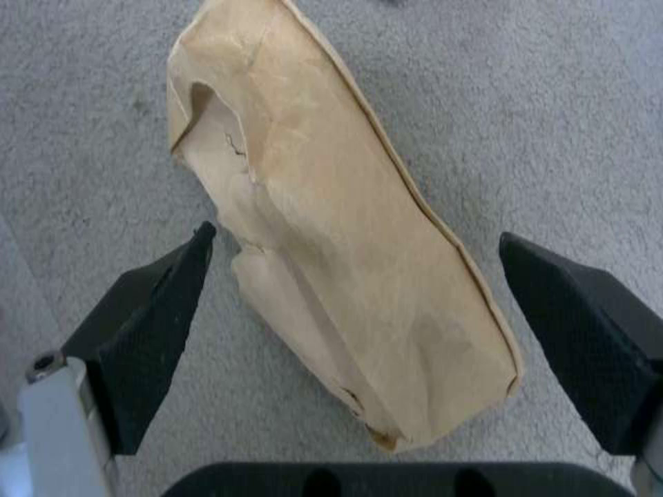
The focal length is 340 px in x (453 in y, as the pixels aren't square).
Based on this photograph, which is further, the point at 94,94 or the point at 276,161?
the point at 94,94

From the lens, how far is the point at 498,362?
13.2cm

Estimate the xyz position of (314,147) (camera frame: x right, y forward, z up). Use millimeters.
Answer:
(-7, 127, 28)

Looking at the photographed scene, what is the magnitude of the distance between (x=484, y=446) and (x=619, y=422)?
105 millimetres

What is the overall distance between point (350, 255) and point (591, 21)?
19.6 centimetres

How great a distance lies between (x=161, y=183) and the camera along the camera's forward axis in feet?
0.586

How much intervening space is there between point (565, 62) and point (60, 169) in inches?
11.05

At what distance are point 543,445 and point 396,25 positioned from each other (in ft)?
0.603

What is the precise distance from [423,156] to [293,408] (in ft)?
0.388

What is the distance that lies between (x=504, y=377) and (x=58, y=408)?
13.9 centimetres

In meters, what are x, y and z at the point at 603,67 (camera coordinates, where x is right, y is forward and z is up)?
(0.158, 0.197, 0.079)

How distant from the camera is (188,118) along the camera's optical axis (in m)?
0.149

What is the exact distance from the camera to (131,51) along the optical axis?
0.184 m

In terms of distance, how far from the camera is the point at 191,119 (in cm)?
14.9

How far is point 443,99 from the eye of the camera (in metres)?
0.187

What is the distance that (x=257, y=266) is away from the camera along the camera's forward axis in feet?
0.445

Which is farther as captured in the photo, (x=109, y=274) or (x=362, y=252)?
(x=109, y=274)

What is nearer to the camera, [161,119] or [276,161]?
[276,161]

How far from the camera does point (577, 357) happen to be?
87 mm

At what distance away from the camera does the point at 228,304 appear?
0.543ft

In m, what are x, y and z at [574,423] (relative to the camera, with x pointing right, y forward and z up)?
(0.124, 0.173, -0.068)
